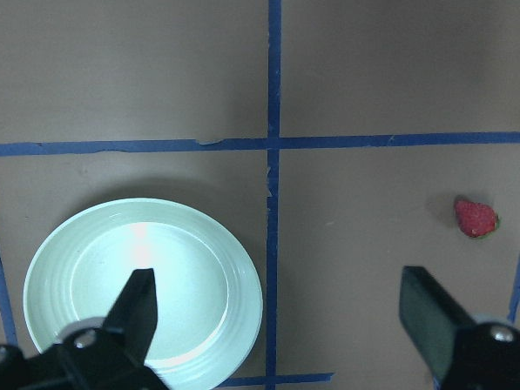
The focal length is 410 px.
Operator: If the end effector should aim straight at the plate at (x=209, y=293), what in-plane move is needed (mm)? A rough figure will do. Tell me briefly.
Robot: Go 50 millimetres left and 103 millimetres down.
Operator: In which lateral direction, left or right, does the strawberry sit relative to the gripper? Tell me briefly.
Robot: Hmm, right.
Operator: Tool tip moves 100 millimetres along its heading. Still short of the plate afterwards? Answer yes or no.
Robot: Yes.
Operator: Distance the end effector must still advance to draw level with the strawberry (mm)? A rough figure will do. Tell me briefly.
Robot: Looks like 183 millimetres.
